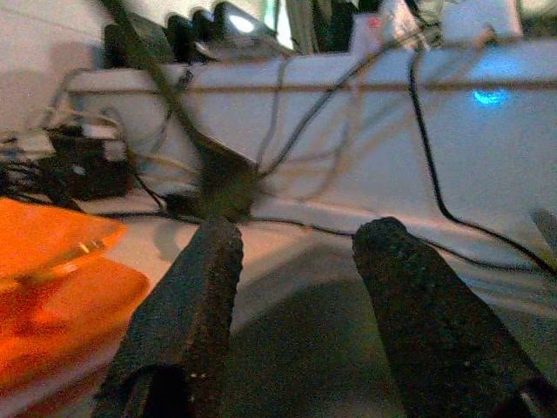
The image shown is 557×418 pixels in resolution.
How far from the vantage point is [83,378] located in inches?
7.28

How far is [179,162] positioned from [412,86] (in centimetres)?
41.2

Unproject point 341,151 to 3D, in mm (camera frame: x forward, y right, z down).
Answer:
(451, 87, -67)

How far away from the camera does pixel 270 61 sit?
0.478 meters

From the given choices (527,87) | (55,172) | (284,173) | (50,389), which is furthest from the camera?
(55,172)

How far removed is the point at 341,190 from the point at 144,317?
41.9cm

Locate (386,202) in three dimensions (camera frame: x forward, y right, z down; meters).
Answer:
(0.437, 0.141, -0.002)

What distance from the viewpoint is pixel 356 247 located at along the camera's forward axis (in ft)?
0.350

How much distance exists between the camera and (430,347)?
6.7 centimetres

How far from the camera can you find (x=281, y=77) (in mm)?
472

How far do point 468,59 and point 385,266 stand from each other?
362mm

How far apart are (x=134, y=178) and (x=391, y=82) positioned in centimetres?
48.4

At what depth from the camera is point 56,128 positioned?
637 mm

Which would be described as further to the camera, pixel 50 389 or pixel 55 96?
pixel 55 96

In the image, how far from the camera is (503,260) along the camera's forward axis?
0.365 metres

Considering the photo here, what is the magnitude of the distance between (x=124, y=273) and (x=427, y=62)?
36.7cm

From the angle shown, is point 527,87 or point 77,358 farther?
point 527,87

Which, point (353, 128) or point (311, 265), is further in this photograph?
point (353, 128)

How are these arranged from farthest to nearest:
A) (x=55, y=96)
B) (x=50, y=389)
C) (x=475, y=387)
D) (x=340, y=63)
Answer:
(x=55, y=96), (x=340, y=63), (x=50, y=389), (x=475, y=387)

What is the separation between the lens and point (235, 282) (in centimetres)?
8.6

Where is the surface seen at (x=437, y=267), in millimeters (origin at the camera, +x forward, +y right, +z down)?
(75, 35, 14)

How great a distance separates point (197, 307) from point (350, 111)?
1.334ft

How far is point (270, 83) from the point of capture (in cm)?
48.6
